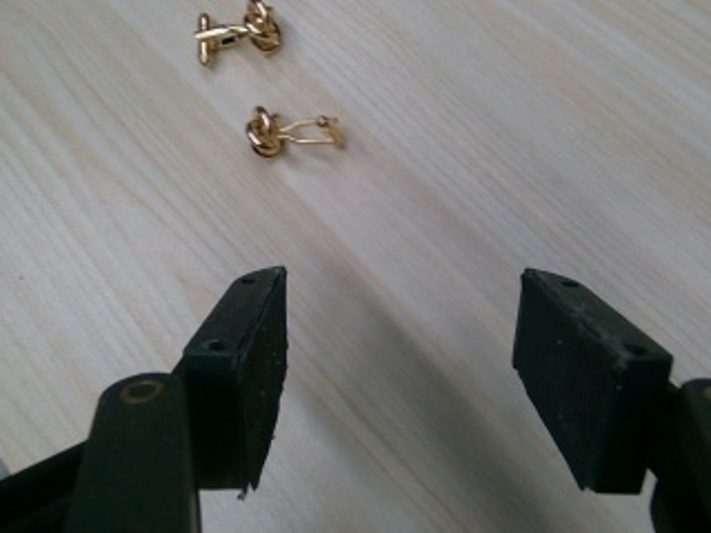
Tell me the distance from the viewpoint to the spot at pixel <607, 76>.
A. 82 mm B. 136 mm
B
I'd like to know which is nearer the camera: the spot at pixel <705, 92> or the spot at pixel <254, 327>.
A. the spot at pixel <705, 92> B. the spot at pixel <254, 327>
B
how far is it the spot at pixel <463, 374> to the spot at pixel <614, 503>
A. 47 mm B. 99 mm
A
From where the camera sits, does the spot at pixel <463, 374> lie nearer than the spot at pixel <263, 303>?
A. Yes B. No
B
what depth is the spot at pixel <25, 21> at
A. 70 mm B. 153 mm
B
The spot at pixel <614, 503> — depth?
A. 228 mm B. 60 mm C. 117 mm D. 31 mm
C
